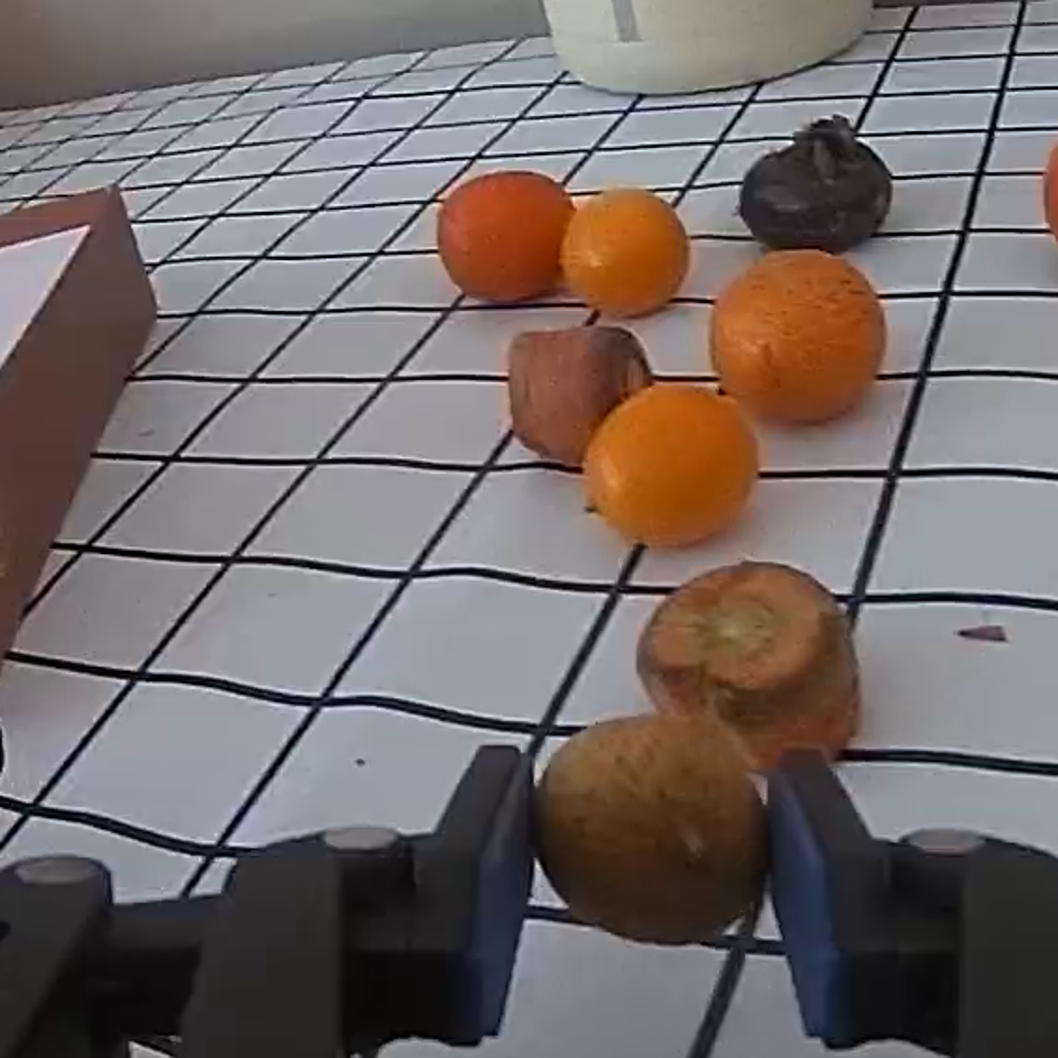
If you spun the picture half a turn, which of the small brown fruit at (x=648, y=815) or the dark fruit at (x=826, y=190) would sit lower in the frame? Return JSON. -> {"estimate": "the dark fruit"}
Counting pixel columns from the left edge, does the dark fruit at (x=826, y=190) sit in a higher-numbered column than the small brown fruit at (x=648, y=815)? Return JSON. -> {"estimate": "yes"}
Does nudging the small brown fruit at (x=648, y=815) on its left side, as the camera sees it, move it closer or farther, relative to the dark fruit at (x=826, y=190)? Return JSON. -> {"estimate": "closer"}
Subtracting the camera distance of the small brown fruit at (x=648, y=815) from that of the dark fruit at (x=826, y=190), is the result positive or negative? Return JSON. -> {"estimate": "positive"}
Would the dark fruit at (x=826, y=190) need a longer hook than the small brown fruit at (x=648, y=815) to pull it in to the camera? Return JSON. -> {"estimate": "yes"}
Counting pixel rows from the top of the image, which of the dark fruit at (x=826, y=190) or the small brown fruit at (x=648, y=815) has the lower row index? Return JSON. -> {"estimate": "the dark fruit"}
